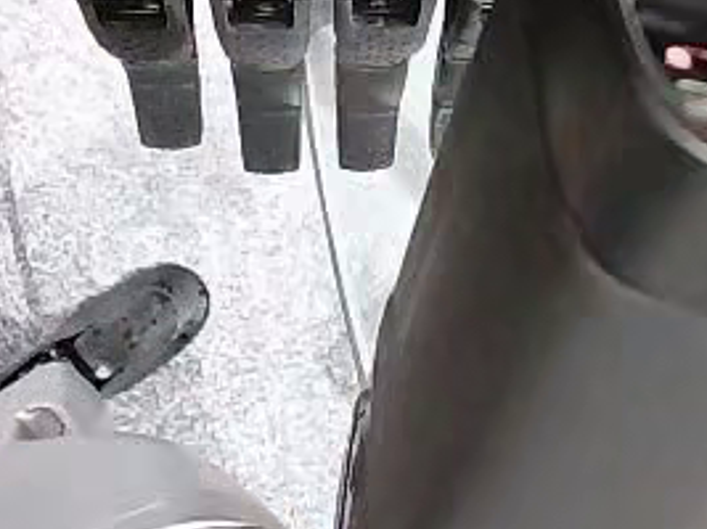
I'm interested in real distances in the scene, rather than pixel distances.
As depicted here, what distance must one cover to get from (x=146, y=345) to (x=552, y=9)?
552mm

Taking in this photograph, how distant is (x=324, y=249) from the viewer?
655 millimetres

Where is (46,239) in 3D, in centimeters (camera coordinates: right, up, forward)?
(-23.0, 1.8, 58.4)

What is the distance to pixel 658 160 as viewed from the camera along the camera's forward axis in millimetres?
48

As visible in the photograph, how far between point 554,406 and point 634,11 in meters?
0.028

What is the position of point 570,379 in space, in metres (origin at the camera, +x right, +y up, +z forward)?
(0.015, -0.008, 0.058)

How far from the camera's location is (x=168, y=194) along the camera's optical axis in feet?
2.028

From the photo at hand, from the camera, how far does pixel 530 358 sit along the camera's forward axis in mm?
59

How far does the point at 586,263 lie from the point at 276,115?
0.140m

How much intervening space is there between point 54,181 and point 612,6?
594mm

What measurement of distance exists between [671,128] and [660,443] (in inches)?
1.03

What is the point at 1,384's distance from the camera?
563 millimetres

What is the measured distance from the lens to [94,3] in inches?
4.32

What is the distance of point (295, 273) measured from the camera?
64.3 cm

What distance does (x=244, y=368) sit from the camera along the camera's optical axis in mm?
622

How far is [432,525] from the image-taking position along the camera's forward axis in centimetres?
7.4

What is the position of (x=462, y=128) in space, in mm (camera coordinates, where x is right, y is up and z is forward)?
(8, 10, 61)
